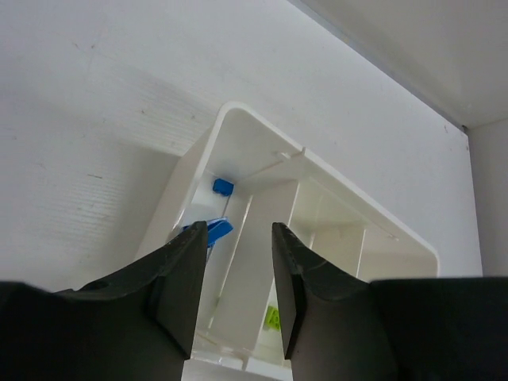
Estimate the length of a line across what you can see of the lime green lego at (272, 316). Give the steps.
Physical size ≈ 1.9 cm
Edges: (272, 306), (272, 328)
Size in pixels = 328 − 306 = 22 px
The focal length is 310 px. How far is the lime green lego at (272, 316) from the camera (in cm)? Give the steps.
Distance = focal length × physical size ÷ size in pixels = 310 × 1.9 ÷ 22 = 26.8 cm
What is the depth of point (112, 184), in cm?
22.6
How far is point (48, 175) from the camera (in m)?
0.20
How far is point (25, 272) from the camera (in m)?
0.19
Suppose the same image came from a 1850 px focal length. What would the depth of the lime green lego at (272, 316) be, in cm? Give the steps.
Distance = focal length × physical size ÷ size in pixels = 1850 × 1.9 ÷ 22 = 159.8 cm
